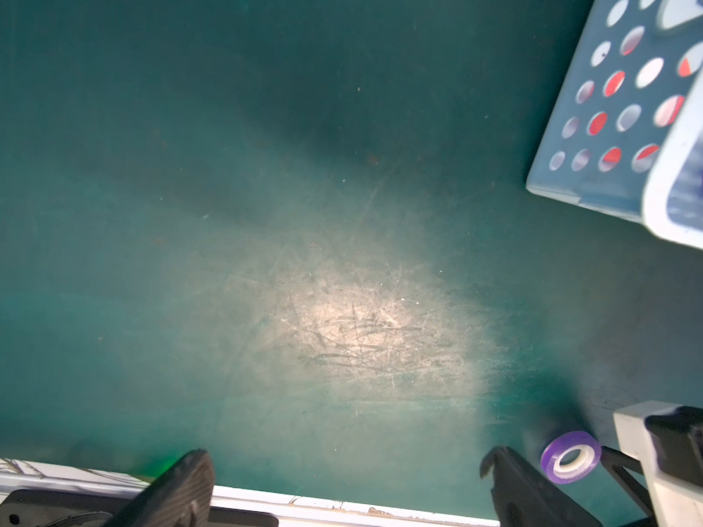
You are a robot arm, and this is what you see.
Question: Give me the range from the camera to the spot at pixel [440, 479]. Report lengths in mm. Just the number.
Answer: 265

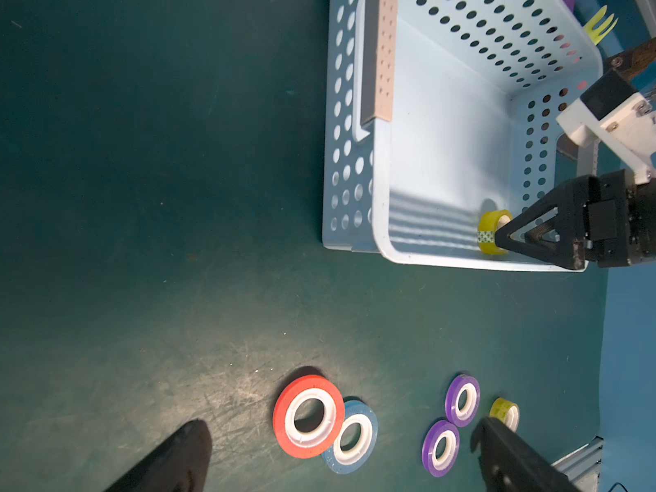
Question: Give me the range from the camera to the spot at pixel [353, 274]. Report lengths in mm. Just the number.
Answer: 226

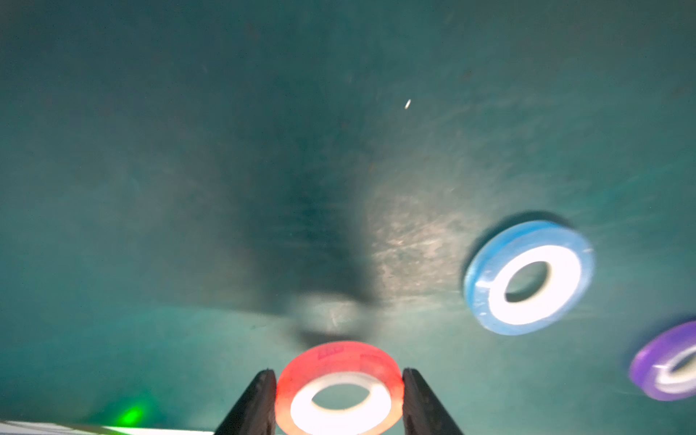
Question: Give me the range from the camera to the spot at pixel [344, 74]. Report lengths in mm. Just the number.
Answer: 79

